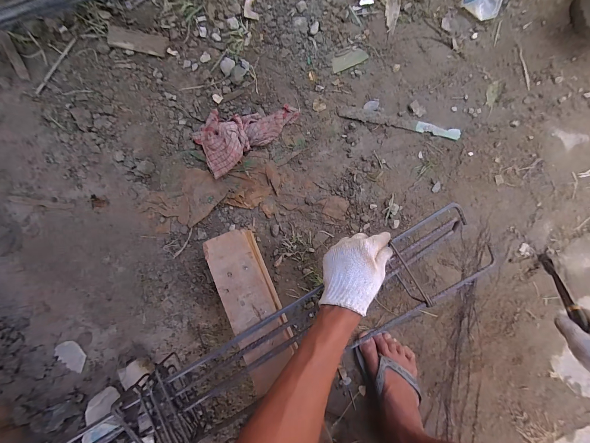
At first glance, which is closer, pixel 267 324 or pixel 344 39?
pixel 267 324

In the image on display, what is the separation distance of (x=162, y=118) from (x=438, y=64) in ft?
2.299

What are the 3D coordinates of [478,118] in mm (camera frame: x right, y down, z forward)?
(463, -258, 645)

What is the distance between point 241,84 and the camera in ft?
2.075

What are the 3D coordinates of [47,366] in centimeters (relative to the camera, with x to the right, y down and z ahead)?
(-52.9, 31.1, 55.3)

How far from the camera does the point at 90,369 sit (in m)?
0.570

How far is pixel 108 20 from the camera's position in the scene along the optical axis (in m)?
0.633

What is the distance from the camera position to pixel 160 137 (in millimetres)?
618

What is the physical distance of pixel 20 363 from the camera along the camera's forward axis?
54.5 centimetres

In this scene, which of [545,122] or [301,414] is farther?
[545,122]

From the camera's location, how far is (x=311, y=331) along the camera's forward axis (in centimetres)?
36.1

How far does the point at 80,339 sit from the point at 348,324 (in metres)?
0.603

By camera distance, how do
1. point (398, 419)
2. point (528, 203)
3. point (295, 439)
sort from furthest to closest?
point (528, 203) → point (398, 419) → point (295, 439)

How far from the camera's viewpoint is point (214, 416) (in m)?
0.567

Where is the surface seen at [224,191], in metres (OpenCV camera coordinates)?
(-0.168, -0.072, 0.613)

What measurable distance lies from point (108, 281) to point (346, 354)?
567 mm

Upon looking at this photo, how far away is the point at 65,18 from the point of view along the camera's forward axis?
634 millimetres

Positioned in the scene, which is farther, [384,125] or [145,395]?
[384,125]

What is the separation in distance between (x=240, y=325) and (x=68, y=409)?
444 mm

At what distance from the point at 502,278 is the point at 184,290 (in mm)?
738

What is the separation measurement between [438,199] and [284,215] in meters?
0.376

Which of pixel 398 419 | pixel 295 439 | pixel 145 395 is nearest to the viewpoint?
pixel 295 439

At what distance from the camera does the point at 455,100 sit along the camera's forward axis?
2.124ft
